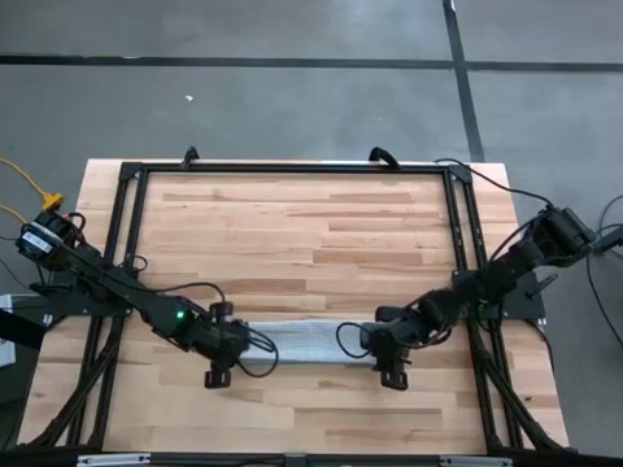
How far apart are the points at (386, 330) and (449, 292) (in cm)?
13.4
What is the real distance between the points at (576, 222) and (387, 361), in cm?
43.7
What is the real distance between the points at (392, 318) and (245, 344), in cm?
34.1
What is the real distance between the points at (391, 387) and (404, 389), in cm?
2.8
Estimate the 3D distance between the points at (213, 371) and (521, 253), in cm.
61.0
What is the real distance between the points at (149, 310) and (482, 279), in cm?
57.8
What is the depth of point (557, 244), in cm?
69.3
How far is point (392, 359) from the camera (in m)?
0.872
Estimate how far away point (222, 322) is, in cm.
90.6
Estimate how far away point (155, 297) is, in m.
0.721
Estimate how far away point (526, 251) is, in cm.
67.3
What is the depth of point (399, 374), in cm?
84.7
